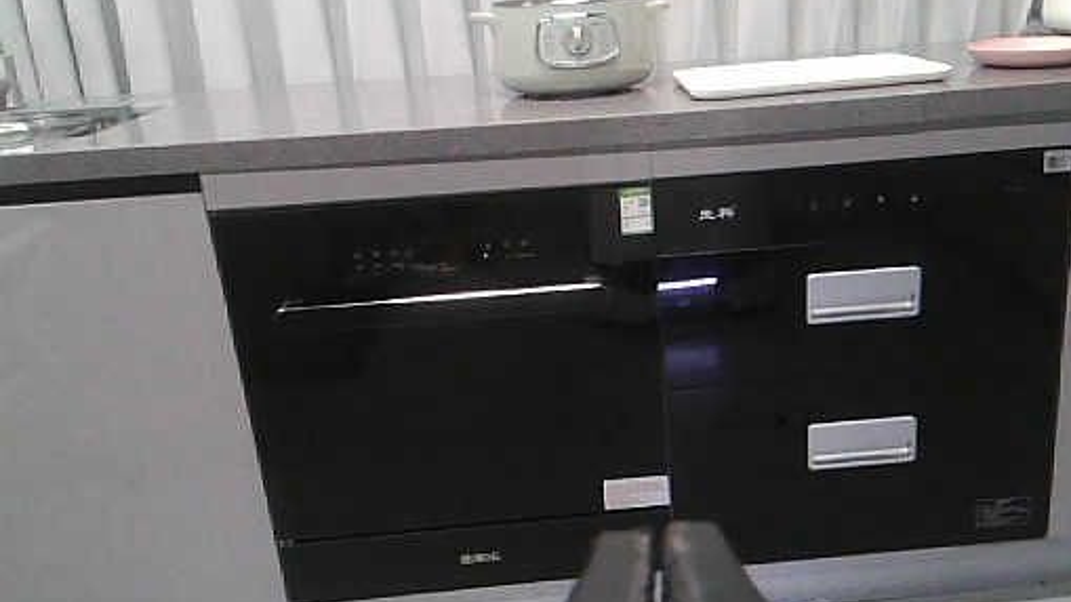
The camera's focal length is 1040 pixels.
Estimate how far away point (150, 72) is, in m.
1.91
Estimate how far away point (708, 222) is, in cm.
142.2
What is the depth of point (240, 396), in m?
1.45
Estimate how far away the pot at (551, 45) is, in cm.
153.4
